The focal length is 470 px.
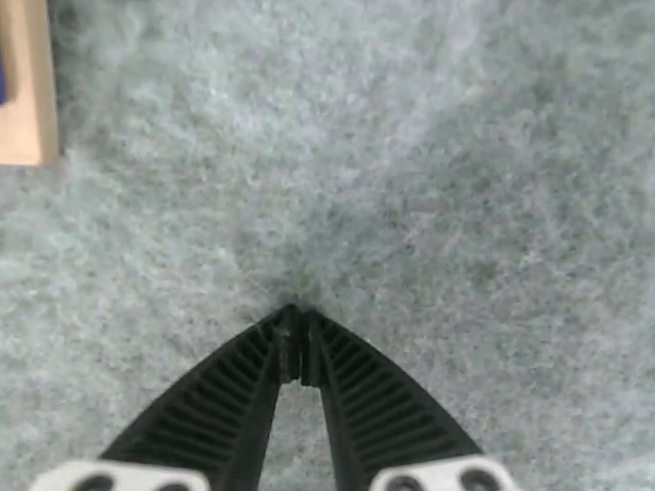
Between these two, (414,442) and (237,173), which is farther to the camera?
(237,173)

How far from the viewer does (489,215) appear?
112 millimetres

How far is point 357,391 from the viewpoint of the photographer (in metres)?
0.095

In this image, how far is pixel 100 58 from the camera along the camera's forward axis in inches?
3.98

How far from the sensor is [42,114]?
0.095 metres

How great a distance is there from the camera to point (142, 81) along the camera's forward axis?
4.04 inches

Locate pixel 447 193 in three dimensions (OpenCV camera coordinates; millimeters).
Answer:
(28, -12, 110)

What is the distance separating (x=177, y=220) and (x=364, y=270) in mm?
46

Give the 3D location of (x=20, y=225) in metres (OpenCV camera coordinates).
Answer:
(-0.072, -0.005, 0.110)

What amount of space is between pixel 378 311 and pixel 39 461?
0.330ft

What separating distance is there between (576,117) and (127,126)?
10.0 centimetres

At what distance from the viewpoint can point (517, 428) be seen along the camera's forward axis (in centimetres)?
13.1

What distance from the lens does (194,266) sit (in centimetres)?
11.4

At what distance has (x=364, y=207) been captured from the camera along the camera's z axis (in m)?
0.111

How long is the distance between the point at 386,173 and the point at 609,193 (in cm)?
5.2

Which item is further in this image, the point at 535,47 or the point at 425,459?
the point at 535,47

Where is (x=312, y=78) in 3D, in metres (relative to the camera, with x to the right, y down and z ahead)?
(-0.003, -0.036, 0.103)

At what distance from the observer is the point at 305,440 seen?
0.127 metres

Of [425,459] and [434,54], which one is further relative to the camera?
[434,54]

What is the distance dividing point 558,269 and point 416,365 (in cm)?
4.2
